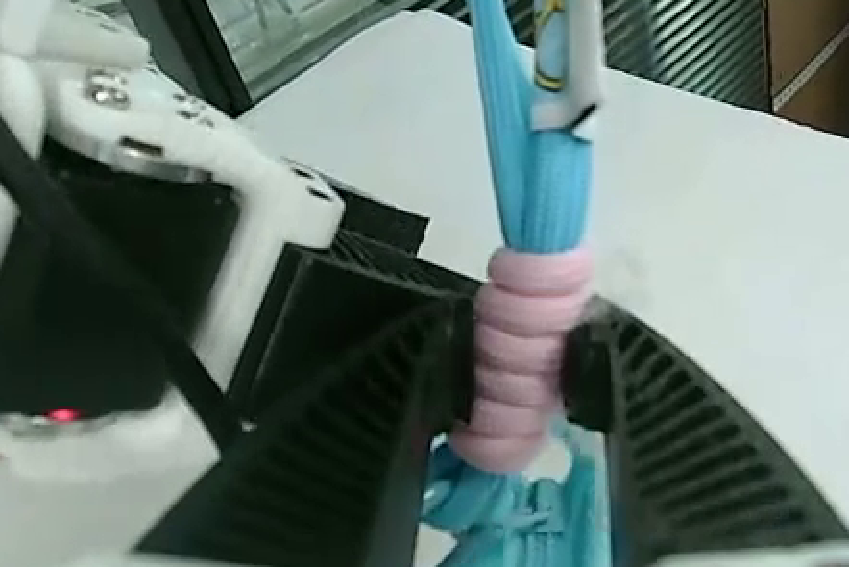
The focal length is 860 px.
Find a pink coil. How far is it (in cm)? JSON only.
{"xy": [531, 300], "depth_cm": 12.4}
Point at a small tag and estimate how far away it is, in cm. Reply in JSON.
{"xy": [569, 50], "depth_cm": 12.2}
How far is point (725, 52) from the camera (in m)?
1.23
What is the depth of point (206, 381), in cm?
11.2
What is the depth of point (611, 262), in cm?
49.5
